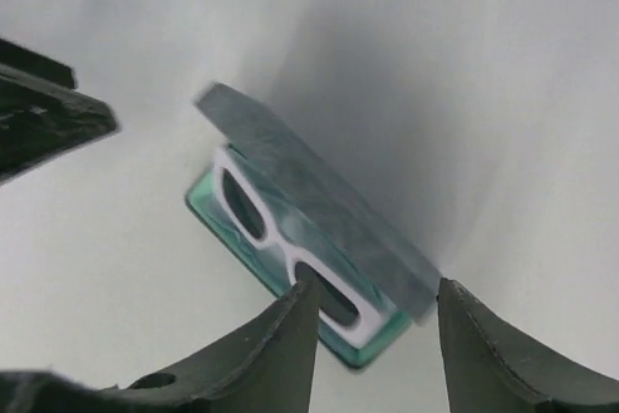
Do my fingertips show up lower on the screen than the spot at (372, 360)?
Nope.
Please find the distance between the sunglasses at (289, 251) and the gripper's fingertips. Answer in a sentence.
It's 143 millimeters.
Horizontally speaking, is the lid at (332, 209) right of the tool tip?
nope
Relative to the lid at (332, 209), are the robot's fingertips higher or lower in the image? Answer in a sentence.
The robot's fingertips are lower in the image.
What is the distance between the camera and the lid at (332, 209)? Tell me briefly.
Approximately 233 millimeters.
